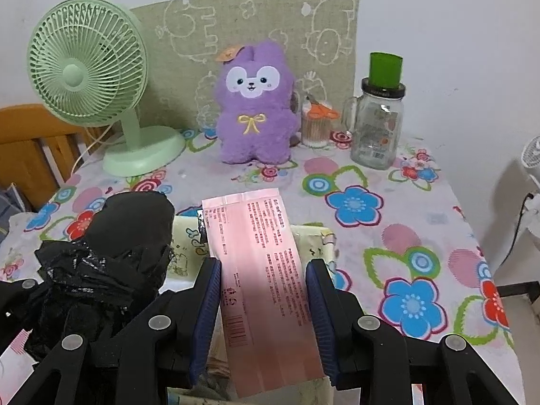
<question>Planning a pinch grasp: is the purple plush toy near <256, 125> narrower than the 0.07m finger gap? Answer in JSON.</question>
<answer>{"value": false}</answer>
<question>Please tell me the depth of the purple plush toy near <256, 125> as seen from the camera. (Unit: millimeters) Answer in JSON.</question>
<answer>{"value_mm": 461}</answer>
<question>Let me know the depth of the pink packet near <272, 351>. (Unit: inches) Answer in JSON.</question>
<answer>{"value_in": 4.2}</answer>
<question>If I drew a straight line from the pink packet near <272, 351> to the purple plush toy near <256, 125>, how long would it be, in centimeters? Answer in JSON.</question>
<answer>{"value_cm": 39.5}</answer>
